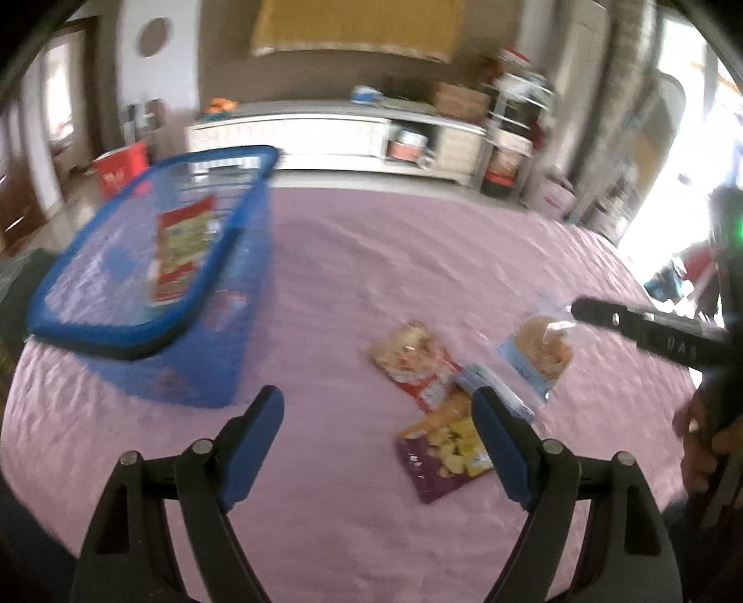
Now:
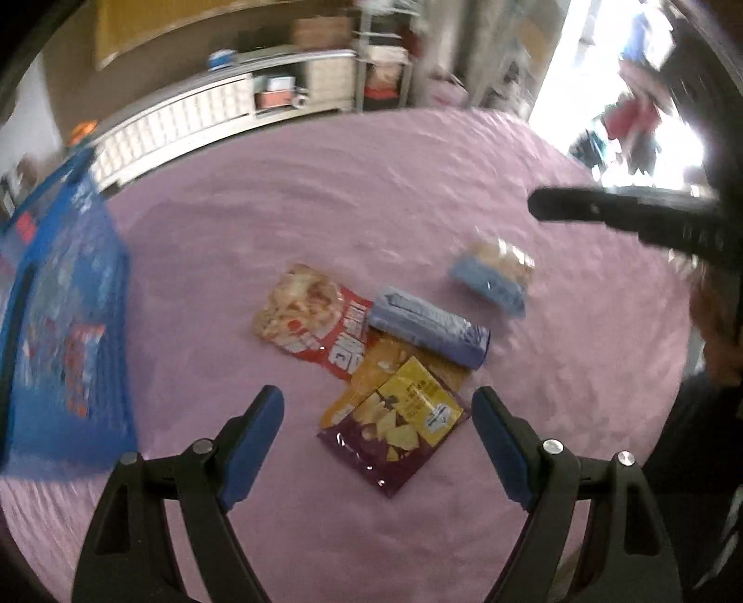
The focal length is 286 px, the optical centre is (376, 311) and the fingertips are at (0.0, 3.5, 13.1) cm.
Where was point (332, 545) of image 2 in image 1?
[366, 528]
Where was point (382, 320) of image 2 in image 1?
[467, 381]
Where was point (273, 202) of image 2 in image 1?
[401, 259]
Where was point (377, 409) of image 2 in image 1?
[444, 438]
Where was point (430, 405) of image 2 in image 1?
[478, 449]
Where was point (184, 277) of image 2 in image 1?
[318, 290]
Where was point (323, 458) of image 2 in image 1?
[390, 460]
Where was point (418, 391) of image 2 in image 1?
[474, 436]
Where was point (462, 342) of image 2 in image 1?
[515, 415]
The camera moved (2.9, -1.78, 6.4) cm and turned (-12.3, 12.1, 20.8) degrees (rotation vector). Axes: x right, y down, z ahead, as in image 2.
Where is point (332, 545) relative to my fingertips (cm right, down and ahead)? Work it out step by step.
In image 1: (366, 528)
Lens distortion: too large to triangulate
Depth by eye ≈ 11.2 cm
Right of the camera ≈ -2.3 cm
Down from the camera ≈ 12.5 cm
Offset = (right, down, depth) − fingertips = (-2.3, 12.5, 11.2) − (0.0, 3.5, 13.1) = (-2.3, 9.0, -1.9) cm
Would the fingertips close on that exact spot? no
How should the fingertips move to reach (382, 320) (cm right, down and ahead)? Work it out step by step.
In image 1: (467, 381)
Lens distortion: too large to triangulate
Depth by eye ≈ 16.7 cm
Right of the camera = (x − centre x) × depth ÷ focal length = (382 − 376) × 16.7 ÷ 286 = 0.4 cm
Down from the camera = (y − centre y) × depth ÷ focal length = (320 − 311) × 16.7 ÷ 286 = 0.5 cm
Offset = (right, down, depth) − fingertips = (0.4, 0.5, 16.7) − (0.0, 3.5, 13.1) = (0.4, -3.0, 3.6) cm
Would the fingertips close on that exact spot? no
